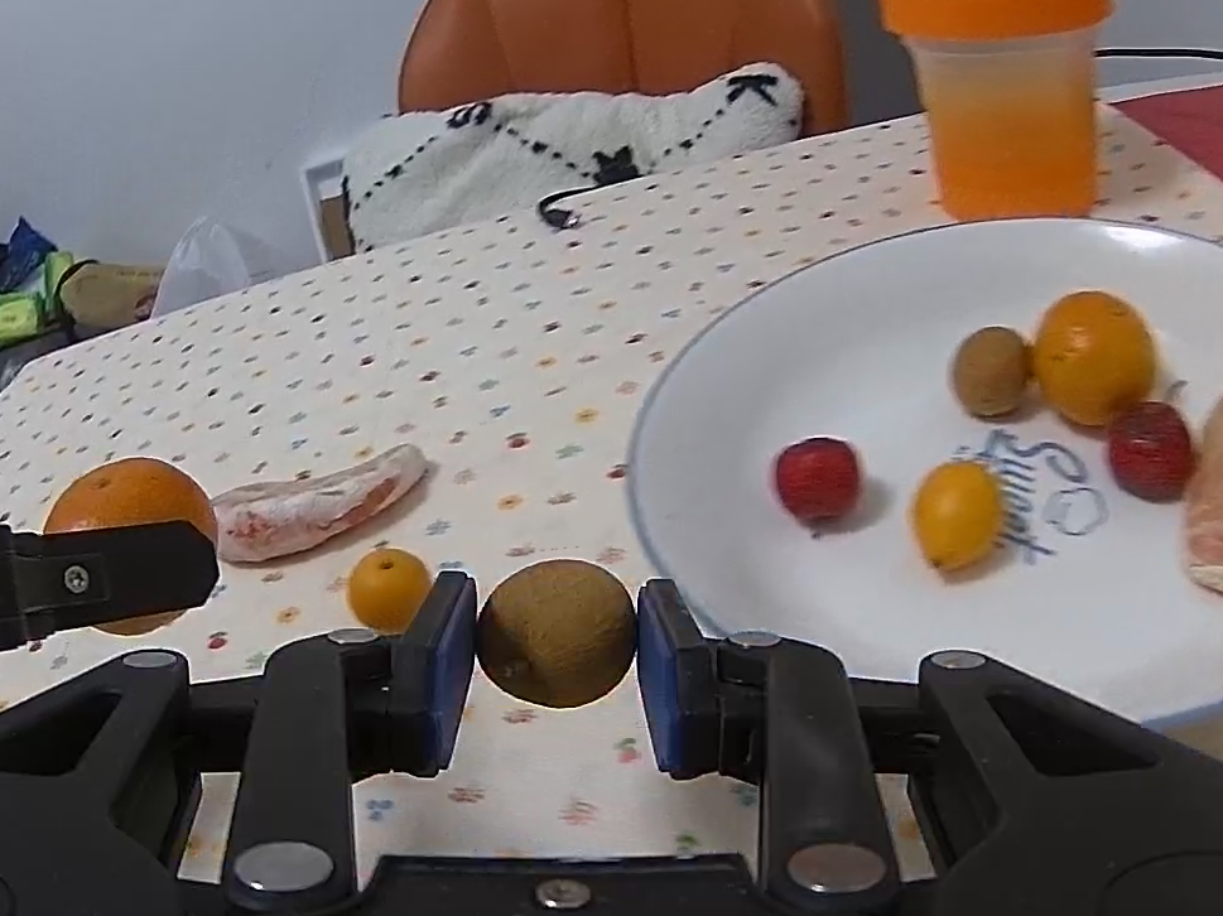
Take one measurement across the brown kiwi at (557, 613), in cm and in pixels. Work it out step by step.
Physical span ≈ 2.1 cm
Opposite edges: (557, 559), (557, 708)
Span in pixels = 708 - 559 = 149 px
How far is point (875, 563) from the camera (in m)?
0.228
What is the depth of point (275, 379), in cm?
43.6
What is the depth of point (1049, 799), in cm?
6.0
